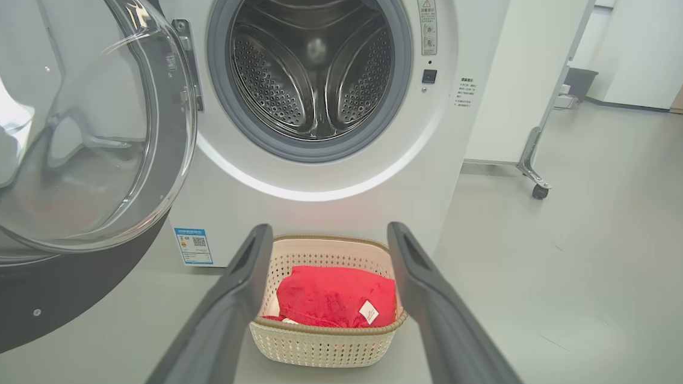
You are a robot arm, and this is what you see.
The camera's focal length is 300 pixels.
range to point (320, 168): 58cm
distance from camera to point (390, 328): 46cm
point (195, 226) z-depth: 60cm
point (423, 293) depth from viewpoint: 8cm
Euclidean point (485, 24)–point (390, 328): 49cm
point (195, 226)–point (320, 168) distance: 29cm
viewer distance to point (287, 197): 59cm
